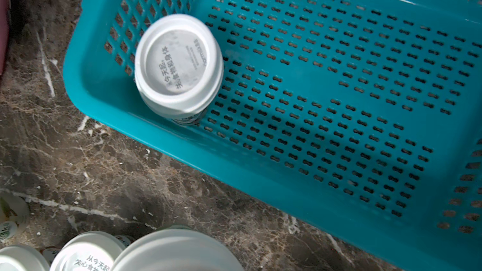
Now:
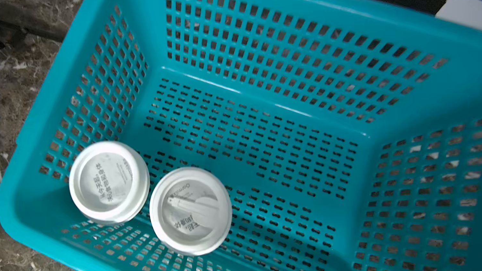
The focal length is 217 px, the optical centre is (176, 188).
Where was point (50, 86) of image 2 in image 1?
out of view
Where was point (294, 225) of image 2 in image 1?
[380, 144]
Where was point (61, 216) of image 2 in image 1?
[125, 104]
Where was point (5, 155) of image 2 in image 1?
[55, 61]
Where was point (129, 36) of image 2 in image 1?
out of view
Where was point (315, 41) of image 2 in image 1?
out of view
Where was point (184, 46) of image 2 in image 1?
out of view
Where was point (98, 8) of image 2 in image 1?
out of view
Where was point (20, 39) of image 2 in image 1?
out of view
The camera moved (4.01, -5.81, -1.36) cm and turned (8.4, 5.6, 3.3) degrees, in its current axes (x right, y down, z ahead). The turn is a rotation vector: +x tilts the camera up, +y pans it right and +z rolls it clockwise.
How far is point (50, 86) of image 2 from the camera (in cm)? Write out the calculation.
In image 1: out of view, so can't triangulate
Estimated depth ~ 18.0 cm
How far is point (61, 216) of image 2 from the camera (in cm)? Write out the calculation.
In image 1: (125, 104)
Lens distortion: small, but non-square pixels can throw off triangulation
Estimated depth ~ 19.4 cm
